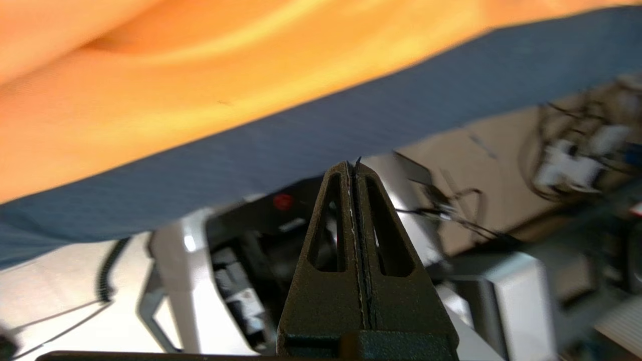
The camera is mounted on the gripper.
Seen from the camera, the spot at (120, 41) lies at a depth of 13.3cm.
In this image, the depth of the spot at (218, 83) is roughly 15.0cm.
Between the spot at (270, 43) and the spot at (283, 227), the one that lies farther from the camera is the spot at (283, 227).
